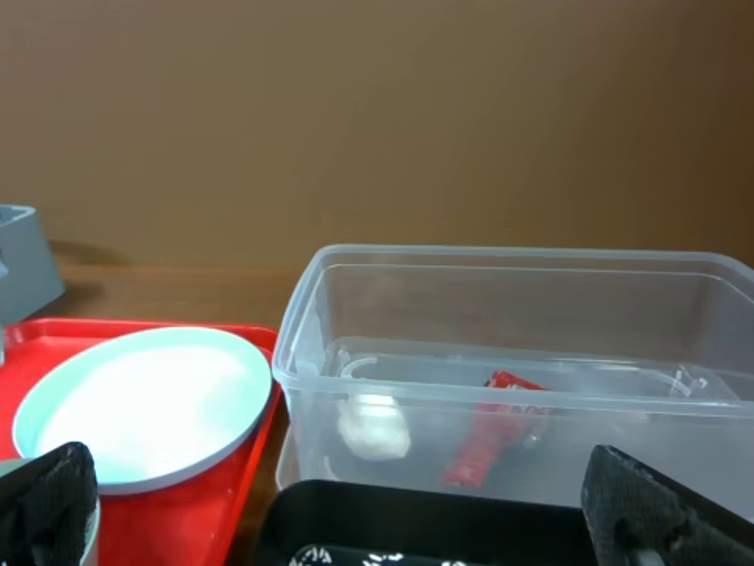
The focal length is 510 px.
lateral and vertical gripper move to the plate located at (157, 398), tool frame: left by 145 millimeters, then down by 179 millimeters
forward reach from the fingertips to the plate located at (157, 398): 253 millimeters
